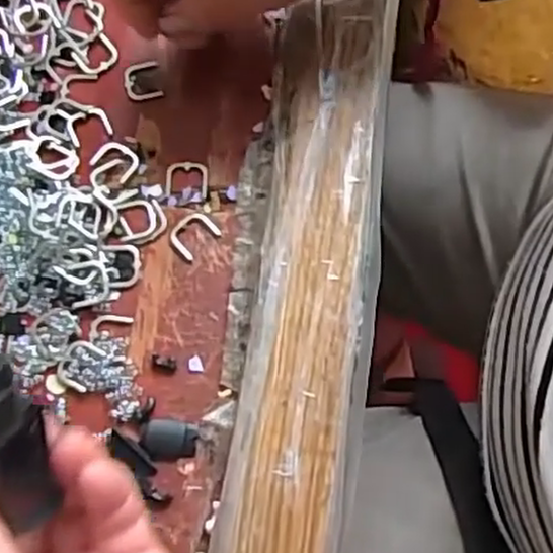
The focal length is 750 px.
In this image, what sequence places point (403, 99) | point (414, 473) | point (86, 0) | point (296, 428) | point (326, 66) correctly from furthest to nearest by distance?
point (403, 99), point (414, 473), point (86, 0), point (326, 66), point (296, 428)

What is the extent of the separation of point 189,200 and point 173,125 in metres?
0.038

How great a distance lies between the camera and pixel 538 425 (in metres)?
0.302

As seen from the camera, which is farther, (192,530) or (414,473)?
(414,473)

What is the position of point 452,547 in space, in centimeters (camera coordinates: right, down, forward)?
(8.8, 13.4, 38.1)

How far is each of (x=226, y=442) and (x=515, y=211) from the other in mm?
227

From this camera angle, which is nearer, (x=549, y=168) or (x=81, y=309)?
(x=81, y=309)

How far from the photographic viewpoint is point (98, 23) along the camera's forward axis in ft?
1.159

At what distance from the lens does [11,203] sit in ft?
1.067

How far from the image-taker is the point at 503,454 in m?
0.342

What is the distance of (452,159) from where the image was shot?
1.436 ft

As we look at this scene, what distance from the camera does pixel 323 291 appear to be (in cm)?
30.2

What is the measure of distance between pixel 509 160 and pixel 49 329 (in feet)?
0.901

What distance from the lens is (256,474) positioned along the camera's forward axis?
28.6 cm

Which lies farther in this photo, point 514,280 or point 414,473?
point 414,473

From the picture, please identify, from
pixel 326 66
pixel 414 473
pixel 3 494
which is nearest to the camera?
pixel 3 494

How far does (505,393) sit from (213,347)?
5.32 inches

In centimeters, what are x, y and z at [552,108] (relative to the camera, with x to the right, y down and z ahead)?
(16.9, -10.3, 45.1)

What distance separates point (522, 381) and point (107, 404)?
0.173 meters

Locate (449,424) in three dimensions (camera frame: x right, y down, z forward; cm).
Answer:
(10.0, 8.5, 43.9)

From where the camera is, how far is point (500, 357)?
1.168ft

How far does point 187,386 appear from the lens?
0.311m

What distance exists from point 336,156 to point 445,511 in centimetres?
19.8
